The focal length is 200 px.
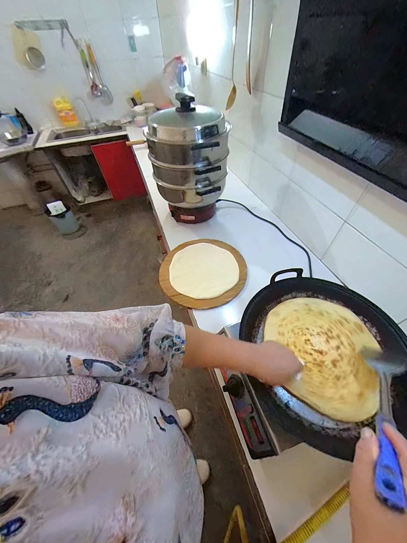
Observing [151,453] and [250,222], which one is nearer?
[151,453]

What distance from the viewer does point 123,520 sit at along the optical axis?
171 millimetres

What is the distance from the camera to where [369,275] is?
2.402 feet

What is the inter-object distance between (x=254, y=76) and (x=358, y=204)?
0.737m

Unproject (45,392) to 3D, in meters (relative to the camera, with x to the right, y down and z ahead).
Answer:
(-0.138, 0.106, 0.174)

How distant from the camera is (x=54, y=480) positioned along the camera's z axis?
0.478ft

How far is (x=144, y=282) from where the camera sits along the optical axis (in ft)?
6.939

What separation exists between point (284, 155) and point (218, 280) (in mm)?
651

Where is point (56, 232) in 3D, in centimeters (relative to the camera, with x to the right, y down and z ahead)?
(-172.0, -46.2, 233.7)

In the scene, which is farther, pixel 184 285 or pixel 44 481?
pixel 184 285

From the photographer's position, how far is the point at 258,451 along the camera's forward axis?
0.439 m

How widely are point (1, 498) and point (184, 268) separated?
29.22 inches

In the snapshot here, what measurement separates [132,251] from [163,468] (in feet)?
7.038

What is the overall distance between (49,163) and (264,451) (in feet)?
9.168

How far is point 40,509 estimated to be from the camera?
0.137m

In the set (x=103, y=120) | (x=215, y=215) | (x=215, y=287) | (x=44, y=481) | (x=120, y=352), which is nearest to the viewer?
(x=44, y=481)

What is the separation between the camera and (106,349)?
0.888 ft

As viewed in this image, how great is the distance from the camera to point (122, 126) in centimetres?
225.7

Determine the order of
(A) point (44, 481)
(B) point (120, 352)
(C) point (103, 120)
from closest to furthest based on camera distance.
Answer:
(A) point (44, 481) → (B) point (120, 352) → (C) point (103, 120)

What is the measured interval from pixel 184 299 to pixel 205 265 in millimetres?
182

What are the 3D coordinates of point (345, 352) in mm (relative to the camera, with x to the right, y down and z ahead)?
(337, 192, 475)

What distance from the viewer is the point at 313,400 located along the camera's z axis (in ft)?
1.377

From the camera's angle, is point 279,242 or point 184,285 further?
point 279,242
